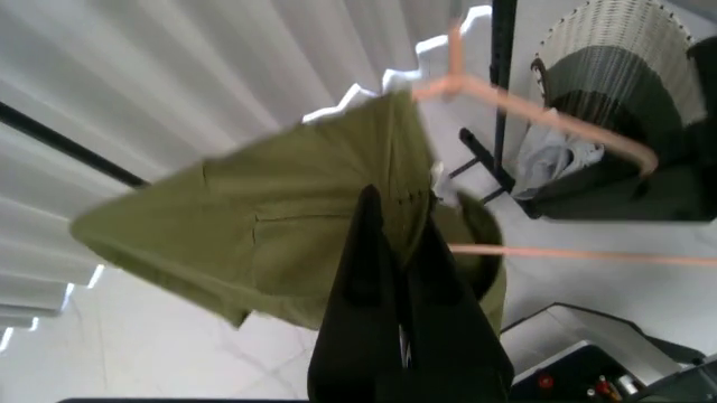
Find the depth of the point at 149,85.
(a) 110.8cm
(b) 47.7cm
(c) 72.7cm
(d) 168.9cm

a

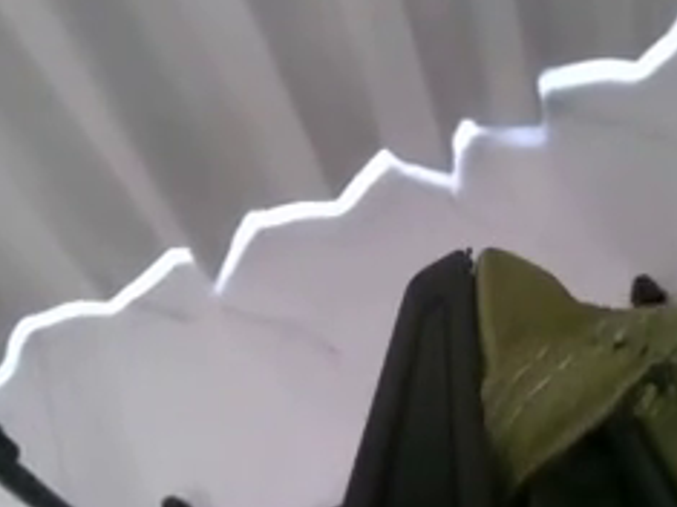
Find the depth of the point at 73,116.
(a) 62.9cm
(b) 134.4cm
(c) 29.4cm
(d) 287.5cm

b

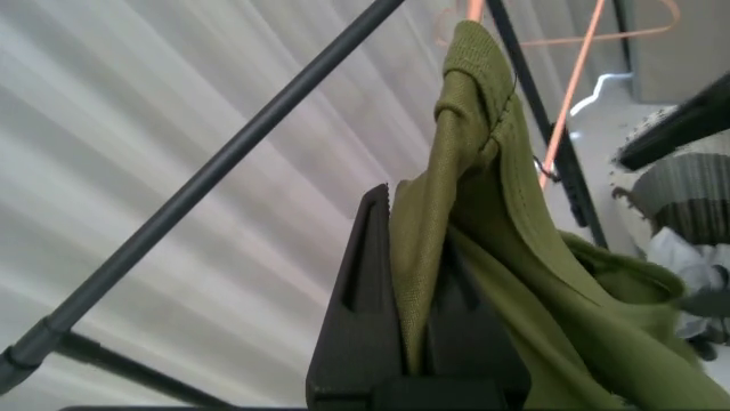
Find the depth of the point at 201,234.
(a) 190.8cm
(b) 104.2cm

b

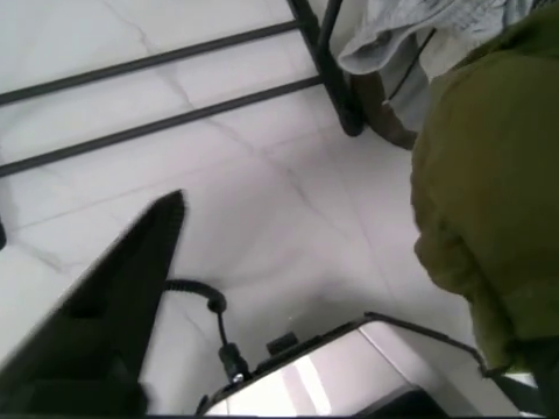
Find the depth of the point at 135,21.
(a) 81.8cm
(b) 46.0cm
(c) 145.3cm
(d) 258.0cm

a

